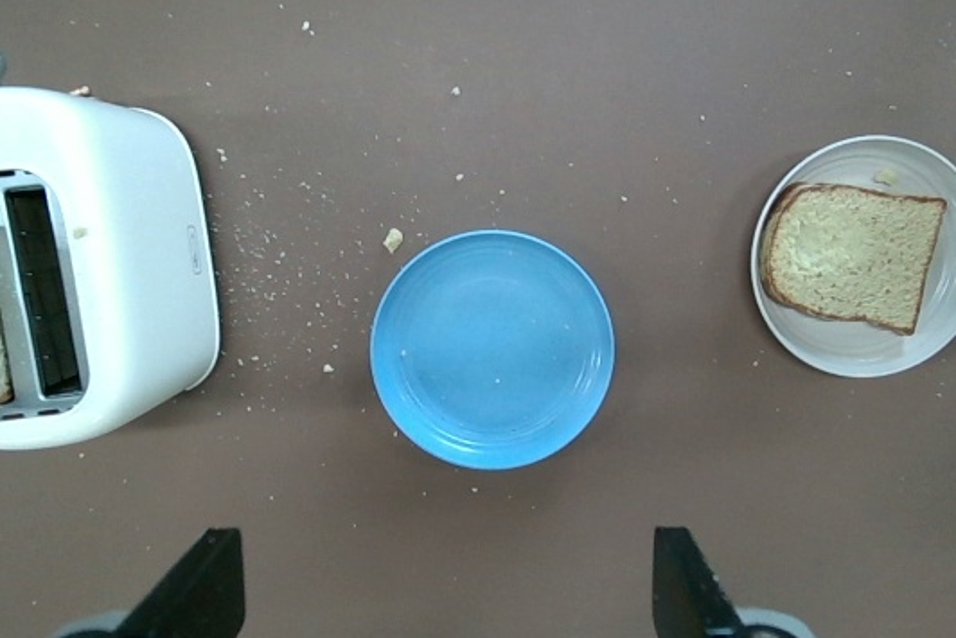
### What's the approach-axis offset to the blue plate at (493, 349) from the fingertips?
16.5 inches

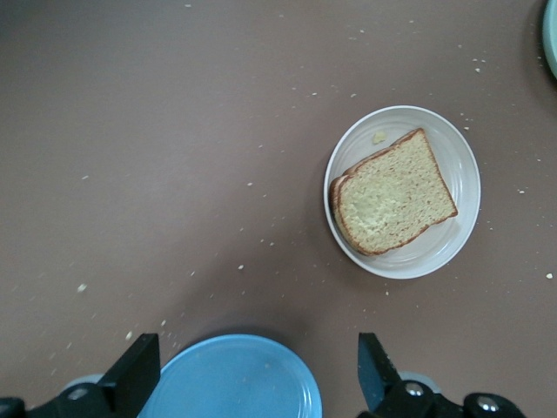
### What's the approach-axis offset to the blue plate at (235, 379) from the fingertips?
7.7 inches

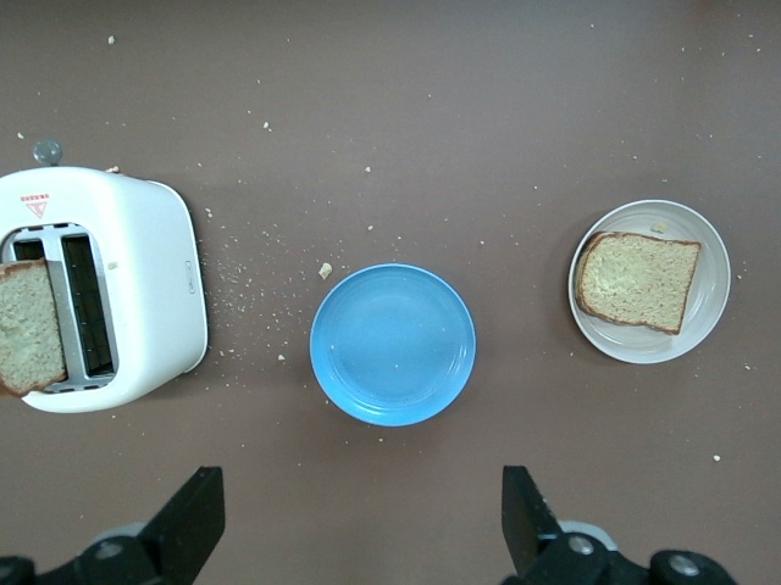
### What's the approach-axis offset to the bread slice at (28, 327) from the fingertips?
8.9 inches

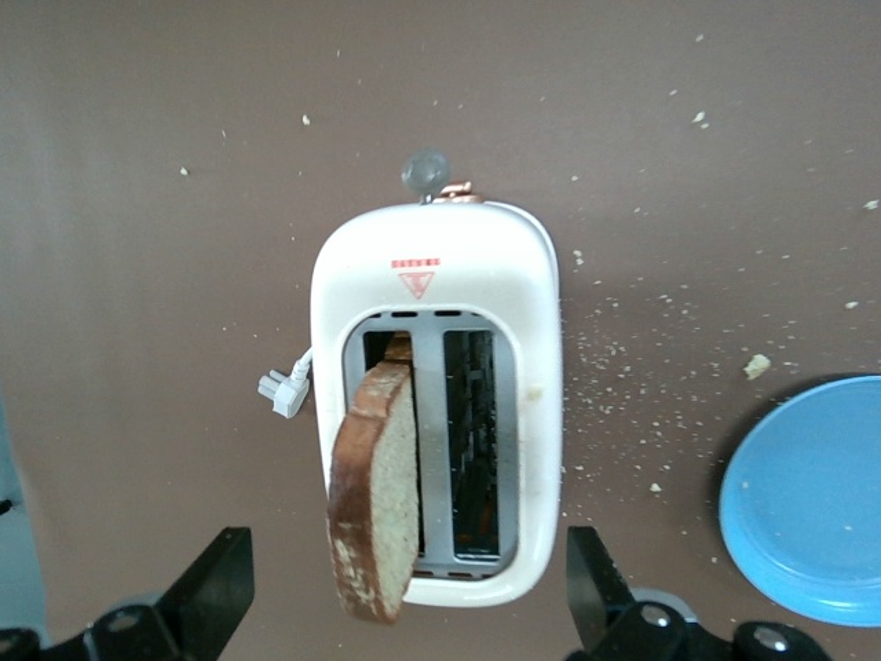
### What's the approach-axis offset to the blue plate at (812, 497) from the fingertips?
9.3 inches

